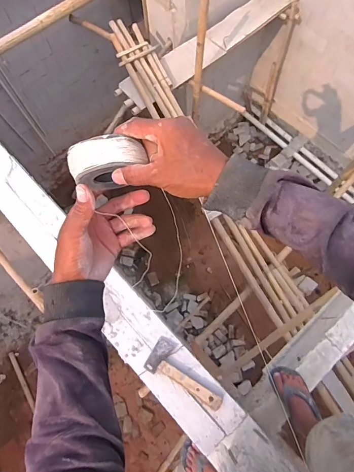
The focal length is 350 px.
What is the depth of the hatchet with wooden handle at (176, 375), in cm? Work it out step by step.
Opposite edges: (148, 356), (222, 401)
True size ≈ 24.1 cm
Size in pixels = √((222 − 148)² + (401 − 356)²) = 87 px
Distance from the camera = focal length × true size / size in pixels = 350 × 24.1 / 87 = 97.0 cm
